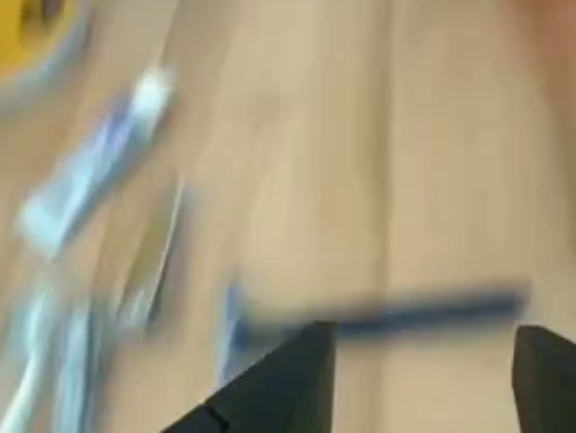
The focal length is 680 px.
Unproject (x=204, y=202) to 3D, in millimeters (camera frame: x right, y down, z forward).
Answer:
(-37, -6, 319)

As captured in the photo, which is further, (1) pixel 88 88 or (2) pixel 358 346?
(1) pixel 88 88

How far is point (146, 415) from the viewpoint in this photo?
10.36 inches

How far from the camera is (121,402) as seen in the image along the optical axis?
27.1cm

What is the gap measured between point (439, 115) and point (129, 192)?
0.509ft

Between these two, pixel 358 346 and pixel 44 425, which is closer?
pixel 358 346

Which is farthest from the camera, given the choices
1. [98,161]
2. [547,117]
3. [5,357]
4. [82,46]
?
[82,46]

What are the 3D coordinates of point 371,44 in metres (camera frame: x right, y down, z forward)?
(0.043, -0.088, 0.343)

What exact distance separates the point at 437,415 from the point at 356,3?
0.236 m

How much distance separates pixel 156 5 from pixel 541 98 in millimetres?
258

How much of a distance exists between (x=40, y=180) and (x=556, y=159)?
0.861 ft

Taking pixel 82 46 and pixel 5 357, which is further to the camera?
pixel 82 46

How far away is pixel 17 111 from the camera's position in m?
0.421

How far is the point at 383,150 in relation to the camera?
298 mm

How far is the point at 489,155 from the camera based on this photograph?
27.5 cm

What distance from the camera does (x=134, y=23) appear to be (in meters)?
0.433

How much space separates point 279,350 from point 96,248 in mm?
249

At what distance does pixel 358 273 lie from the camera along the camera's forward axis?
0.265 metres

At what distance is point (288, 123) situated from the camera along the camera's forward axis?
0.331 meters

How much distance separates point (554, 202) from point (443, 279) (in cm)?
5.3

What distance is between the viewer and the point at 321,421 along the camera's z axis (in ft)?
0.290

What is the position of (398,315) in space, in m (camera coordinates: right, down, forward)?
(0.041, 0.037, 0.246)

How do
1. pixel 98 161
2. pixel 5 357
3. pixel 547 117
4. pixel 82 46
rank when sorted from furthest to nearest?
pixel 82 46, pixel 98 161, pixel 5 357, pixel 547 117
